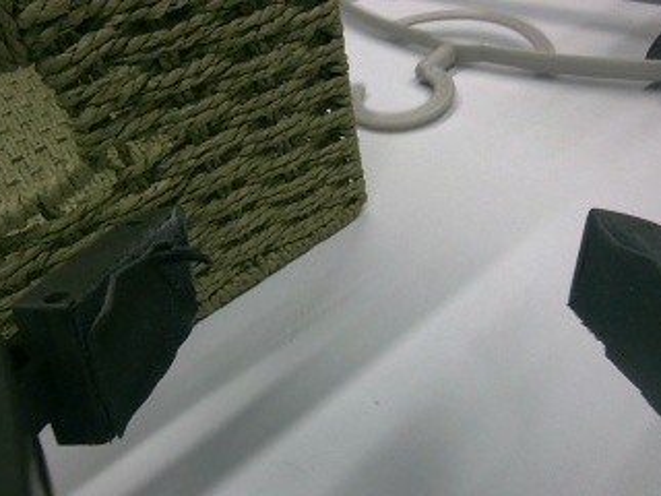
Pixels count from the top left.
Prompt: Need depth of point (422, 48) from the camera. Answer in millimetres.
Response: 313

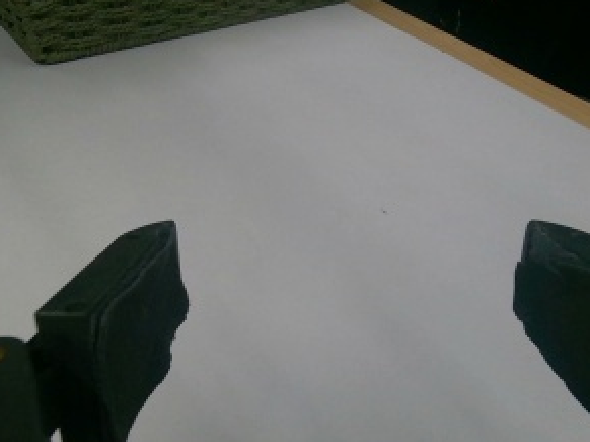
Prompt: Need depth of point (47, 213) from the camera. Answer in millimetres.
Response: 230

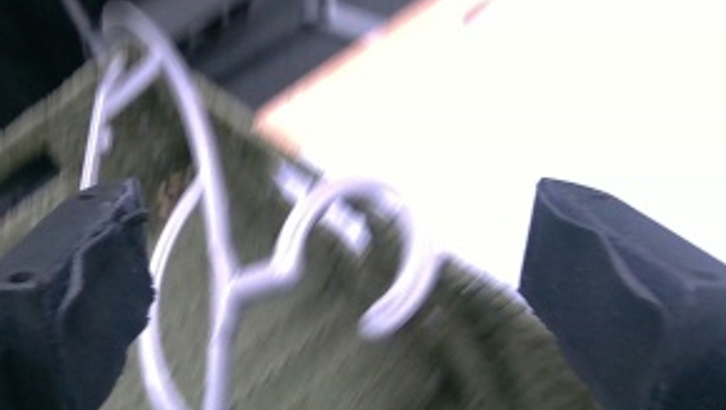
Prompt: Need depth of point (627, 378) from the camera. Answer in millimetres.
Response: 80

